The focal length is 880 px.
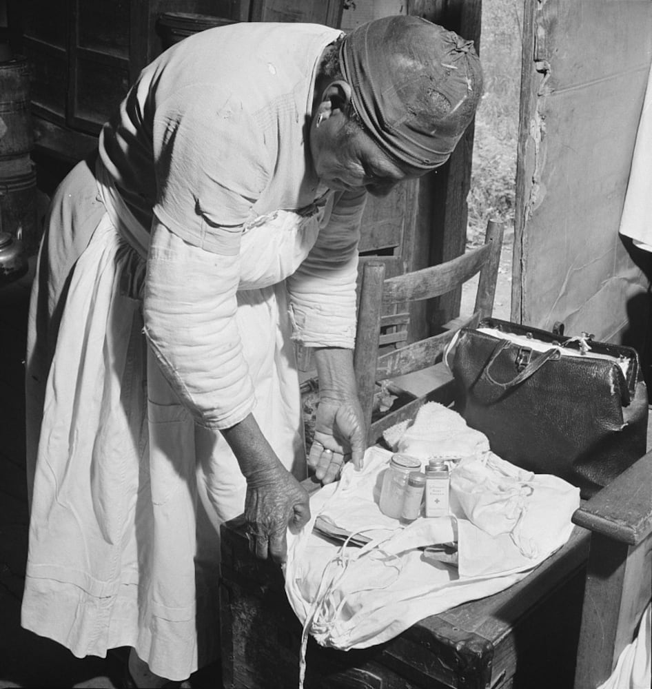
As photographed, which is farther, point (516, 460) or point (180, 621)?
point (516, 460)

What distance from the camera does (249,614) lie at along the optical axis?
216 cm

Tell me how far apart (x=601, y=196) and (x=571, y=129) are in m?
0.63

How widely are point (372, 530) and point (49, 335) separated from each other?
3.13 feet

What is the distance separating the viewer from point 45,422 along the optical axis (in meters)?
2.15

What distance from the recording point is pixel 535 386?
2.60m

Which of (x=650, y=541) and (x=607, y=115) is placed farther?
(x=607, y=115)

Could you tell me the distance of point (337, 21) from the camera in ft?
13.1

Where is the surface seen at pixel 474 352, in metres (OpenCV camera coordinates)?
(0.46, 0.02, 2.71)

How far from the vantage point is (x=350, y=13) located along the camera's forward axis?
407cm

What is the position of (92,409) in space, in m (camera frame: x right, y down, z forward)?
(-0.57, 0.16, 2.13)

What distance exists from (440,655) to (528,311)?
2.44 m

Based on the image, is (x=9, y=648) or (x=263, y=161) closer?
(x=263, y=161)

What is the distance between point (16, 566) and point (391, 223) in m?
2.41

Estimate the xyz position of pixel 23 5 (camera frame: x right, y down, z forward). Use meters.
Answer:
(-1.85, -2.07, 5.37)

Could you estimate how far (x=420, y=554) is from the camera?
6.54ft

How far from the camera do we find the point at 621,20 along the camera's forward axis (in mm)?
4078

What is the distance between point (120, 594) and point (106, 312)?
2.58 ft

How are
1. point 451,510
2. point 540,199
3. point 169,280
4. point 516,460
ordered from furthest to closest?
1. point 540,199
2. point 516,460
3. point 451,510
4. point 169,280

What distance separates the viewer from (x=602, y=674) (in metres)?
1.80

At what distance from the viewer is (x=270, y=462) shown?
75.4 inches

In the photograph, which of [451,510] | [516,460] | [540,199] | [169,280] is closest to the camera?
[169,280]

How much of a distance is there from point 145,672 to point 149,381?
3.33 ft
